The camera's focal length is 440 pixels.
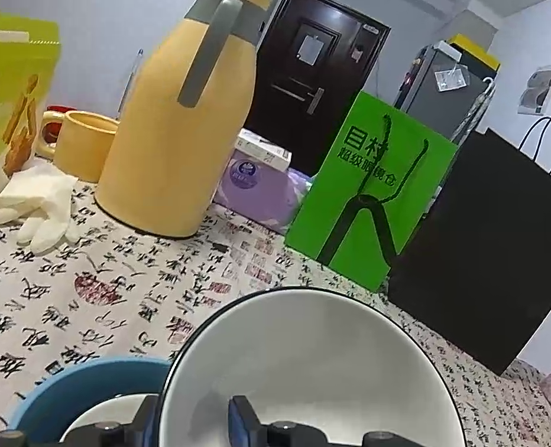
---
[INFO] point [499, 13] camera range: 3.26 metres
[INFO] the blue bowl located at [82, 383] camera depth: 0.18 metres
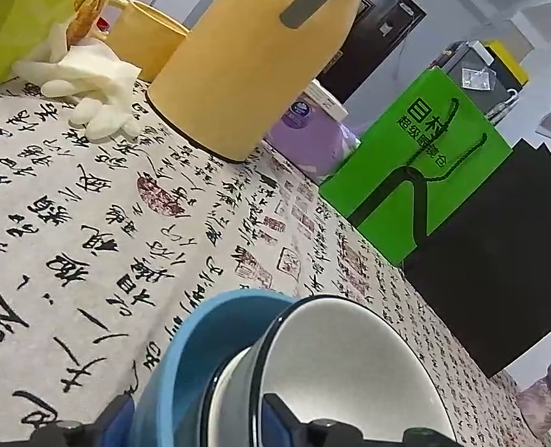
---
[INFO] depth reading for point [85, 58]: 0.34 metres
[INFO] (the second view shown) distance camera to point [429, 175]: 0.64 metres
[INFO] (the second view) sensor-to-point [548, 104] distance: 2.42 metres
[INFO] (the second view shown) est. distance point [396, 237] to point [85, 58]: 0.51 metres
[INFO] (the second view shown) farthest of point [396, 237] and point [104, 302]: Point [396, 237]
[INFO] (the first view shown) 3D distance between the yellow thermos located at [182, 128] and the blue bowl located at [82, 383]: 0.34 metres
